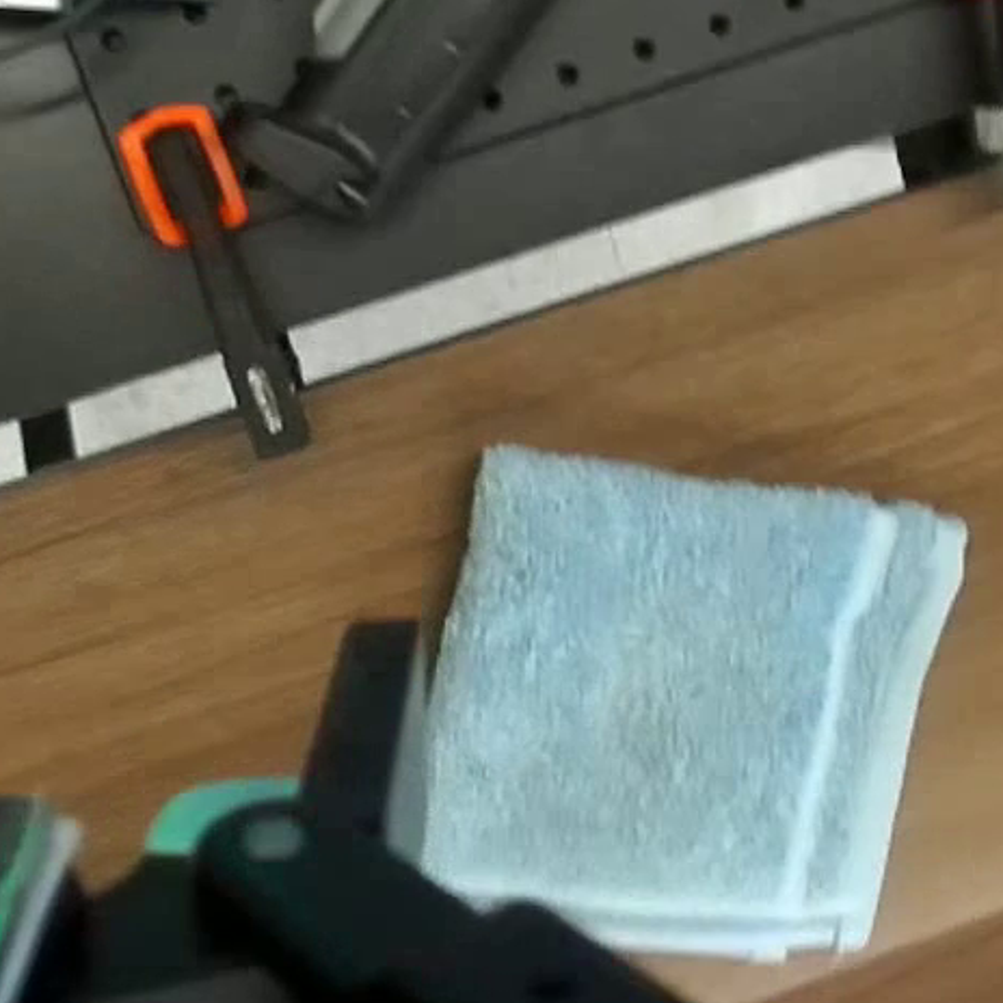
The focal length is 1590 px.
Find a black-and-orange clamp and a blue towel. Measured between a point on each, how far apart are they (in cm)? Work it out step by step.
Black-and-orange clamp: at (186, 178), depth ~ 47.1 cm
Blue towel: at (694, 621), depth ~ 54.1 cm
Difference across the image ~ 20.7 cm
Depth difference = 54.1 - 47.1 = 7.0 cm
Distance = sqrt(difference across the image**2 + depth difference**2) = sqrt(20.7**2 + 7.0**2) = 21.9 cm
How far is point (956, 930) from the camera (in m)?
0.60
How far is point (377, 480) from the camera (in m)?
0.52
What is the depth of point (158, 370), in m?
0.51
